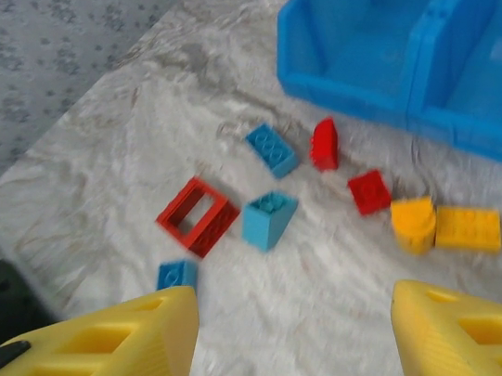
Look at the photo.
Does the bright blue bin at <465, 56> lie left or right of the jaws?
right

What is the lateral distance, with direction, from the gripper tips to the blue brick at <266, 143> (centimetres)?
2.5 cm to the left

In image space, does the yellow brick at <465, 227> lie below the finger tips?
no

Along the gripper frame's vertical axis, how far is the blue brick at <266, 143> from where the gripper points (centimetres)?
8.0 cm down

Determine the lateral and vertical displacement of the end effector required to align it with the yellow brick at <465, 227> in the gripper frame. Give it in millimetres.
143 mm to the right; 101 mm down

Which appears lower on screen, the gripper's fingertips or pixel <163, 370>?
pixel <163, 370>

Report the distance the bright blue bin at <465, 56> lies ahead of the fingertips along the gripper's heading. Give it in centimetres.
32.6 cm

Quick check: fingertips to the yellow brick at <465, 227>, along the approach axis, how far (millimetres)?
173 mm

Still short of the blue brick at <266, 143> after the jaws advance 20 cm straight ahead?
yes

